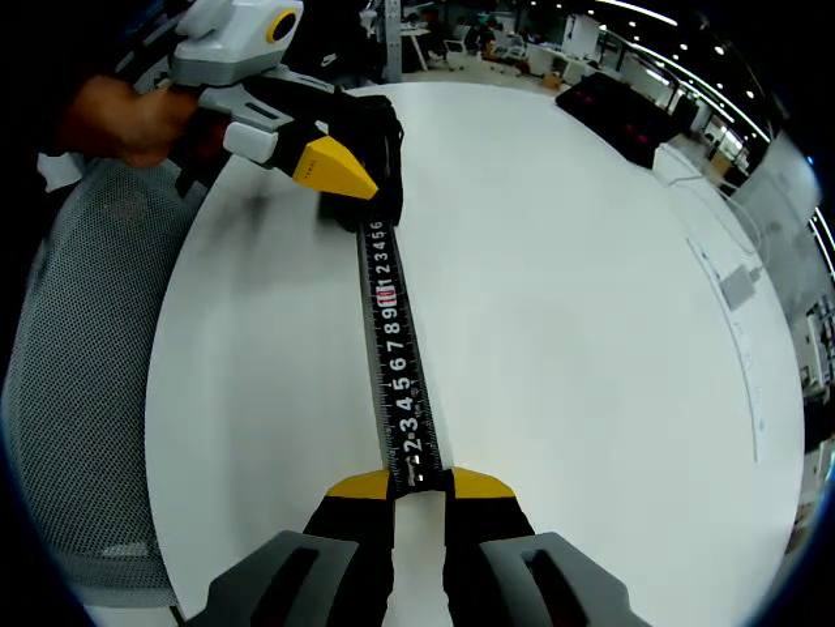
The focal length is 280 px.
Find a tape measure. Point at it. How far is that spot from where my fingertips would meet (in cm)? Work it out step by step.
Where the fingertips would meet: pixel (429, 459), depth ≈ 12.5 cm
Tape measure: pixel (398, 384), depth ≈ 12.2 cm
Forward = object depth − fingertip depth = 12.2 − 12.5 = -0.3 cm
Right of the fingertips ≈ -1.4 cm
Down from the fingertips ≈ -3.9 cm
Straight-line distance = √(forward² + right² + down²) = √((-0.3)² + (-1.4)² + (-3.9)²) = 4.2 cm
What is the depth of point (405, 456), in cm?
10.6
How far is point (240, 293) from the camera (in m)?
0.17
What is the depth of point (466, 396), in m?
0.14
